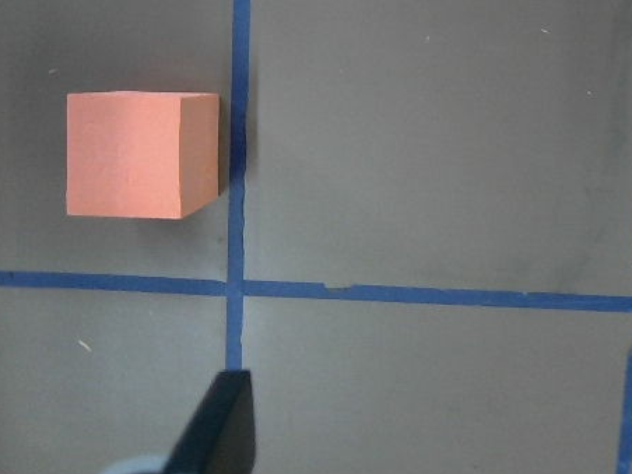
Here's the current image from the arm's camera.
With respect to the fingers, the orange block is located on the left.
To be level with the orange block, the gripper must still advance 17cm.
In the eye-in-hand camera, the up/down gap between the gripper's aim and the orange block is 4cm up.
